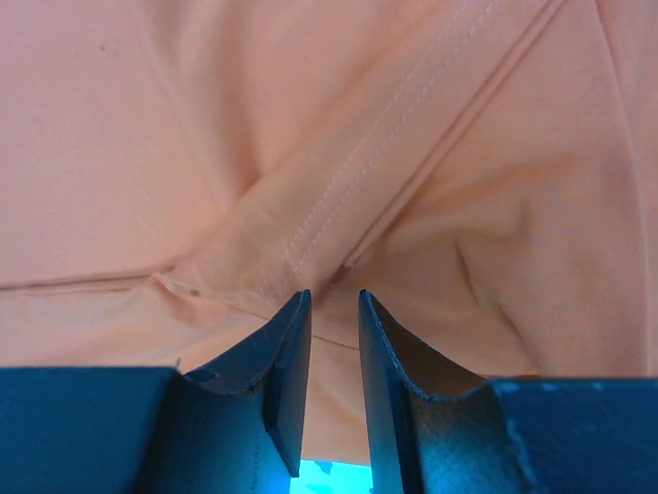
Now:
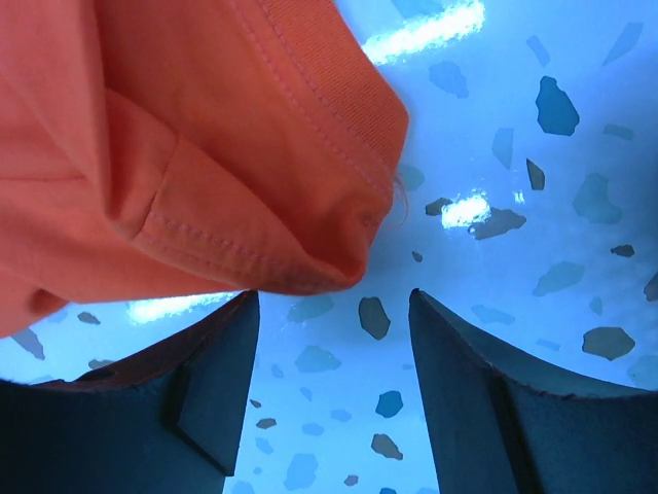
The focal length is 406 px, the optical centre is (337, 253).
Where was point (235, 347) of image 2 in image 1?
on the gripper
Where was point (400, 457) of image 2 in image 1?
out of view
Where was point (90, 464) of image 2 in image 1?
on the gripper
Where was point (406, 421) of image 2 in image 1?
out of view
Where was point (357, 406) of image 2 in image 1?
out of view
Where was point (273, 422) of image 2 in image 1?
out of view
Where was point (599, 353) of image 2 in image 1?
out of view
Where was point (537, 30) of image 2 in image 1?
out of view
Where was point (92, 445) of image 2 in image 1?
on the gripper
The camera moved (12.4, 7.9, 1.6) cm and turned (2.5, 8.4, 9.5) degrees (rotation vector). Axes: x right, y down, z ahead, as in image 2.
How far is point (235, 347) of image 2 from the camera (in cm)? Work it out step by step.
Match in image 1: it moves with the camera, so can't triangulate
Estimated depth ≈ 11.5 cm
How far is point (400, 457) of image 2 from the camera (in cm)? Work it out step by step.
Match in image 1: out of view, so can't triangulate
Estimated depth ≈ 19.6 cm
